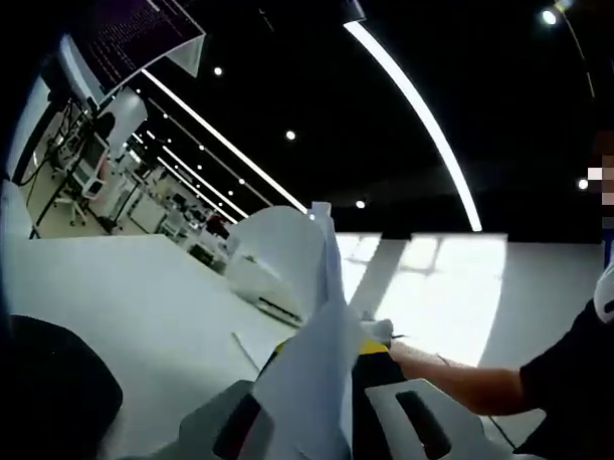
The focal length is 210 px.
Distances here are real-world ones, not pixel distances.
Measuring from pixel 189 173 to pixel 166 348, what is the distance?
666.7cm

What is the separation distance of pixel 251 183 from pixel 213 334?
5.61m

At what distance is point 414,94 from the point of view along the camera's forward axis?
1.33m

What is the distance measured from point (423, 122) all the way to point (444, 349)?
8.357 feet

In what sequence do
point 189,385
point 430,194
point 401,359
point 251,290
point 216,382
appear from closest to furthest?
point 189,385 < point 216,382 < point 401,359 < point 251,290 < point 430,194

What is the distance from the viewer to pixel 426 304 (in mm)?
2485

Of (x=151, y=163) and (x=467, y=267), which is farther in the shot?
(x=151, y=163)

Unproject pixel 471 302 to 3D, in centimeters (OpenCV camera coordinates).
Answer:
(207.2, 93.1, 196.9)

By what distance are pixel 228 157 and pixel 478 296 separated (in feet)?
19.17

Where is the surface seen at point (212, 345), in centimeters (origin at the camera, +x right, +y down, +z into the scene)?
(-12.9, 15.0, 23.1)

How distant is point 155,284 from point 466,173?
289.5cm

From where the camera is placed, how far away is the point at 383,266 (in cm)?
356.4

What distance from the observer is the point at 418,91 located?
1.29m

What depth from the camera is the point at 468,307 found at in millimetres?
1961

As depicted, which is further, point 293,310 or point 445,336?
point 445,336

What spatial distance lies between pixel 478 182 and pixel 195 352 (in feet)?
9.71

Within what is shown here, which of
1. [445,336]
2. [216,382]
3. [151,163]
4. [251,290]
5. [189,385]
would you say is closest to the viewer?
[189,385]

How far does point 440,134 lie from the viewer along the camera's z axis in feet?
4.83

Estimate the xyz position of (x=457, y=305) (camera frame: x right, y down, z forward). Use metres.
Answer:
(1.934, 0.990, 2.107)

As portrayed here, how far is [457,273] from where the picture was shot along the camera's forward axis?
238.6 cm

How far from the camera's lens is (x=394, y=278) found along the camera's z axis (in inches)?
126.56

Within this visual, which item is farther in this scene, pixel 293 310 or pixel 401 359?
pixel 293 310

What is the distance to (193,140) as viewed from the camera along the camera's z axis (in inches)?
190.00
